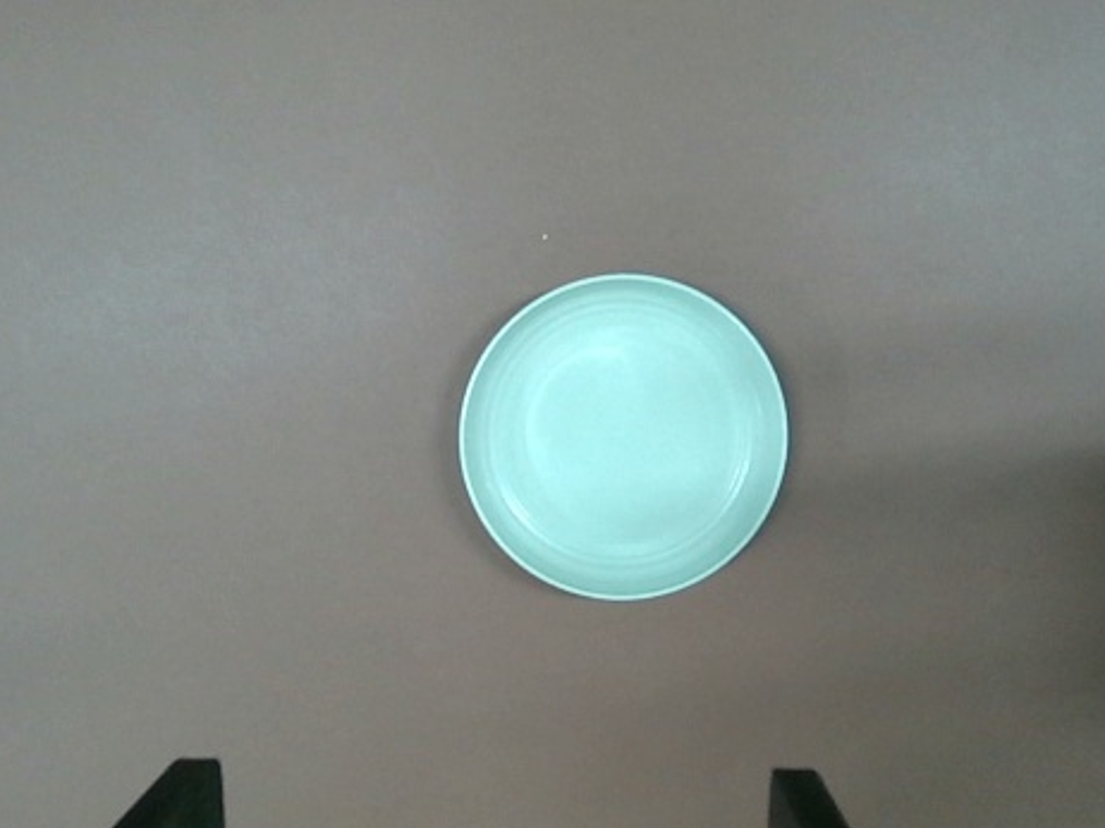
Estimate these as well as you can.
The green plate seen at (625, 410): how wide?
7.3 in
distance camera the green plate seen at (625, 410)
21.1 in
